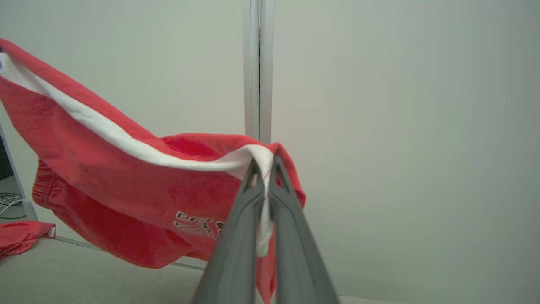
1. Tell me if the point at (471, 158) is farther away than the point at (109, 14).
No.
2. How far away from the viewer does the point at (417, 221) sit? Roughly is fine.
About 53 cm.
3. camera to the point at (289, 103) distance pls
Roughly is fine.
About 51 cm.
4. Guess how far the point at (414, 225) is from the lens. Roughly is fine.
About 53 cm.
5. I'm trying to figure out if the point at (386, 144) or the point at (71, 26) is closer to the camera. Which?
The point at (386, 144).
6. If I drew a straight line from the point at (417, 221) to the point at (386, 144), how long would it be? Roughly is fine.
About 23 cm.
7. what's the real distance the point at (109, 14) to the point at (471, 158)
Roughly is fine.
About 99 cm.
